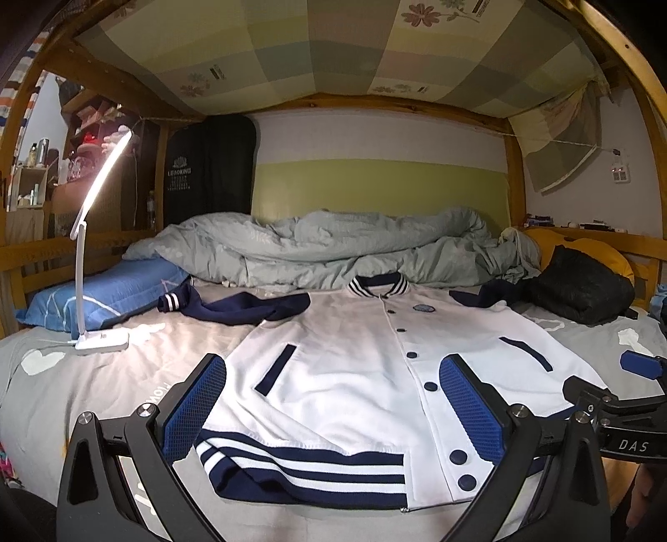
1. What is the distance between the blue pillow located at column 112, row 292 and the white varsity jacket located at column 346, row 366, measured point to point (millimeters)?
613mm
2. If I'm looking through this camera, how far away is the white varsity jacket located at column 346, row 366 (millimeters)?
363mm
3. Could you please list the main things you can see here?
I can see a white and navy jacket, a lit lamp, a rumpled duvet, pillows, a checked cloth overhead, a wooden bed frame and gripper jaws.
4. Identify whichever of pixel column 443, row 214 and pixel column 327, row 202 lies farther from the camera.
pixel column 327, row 202
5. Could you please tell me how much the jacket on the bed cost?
I'm sorry, but I can't tell the jacket's price from the photo.
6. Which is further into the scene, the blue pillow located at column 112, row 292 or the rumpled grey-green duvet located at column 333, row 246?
the rumpled grey-green duvet
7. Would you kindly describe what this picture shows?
It shows a white jacket with navy sleeves and striped trim spread out on a bed, with a lit lamp to the left, a crumpled duvet behind it and dark gripper jaws in the foreground.
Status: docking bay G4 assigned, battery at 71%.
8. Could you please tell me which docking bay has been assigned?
Docking bay G4.
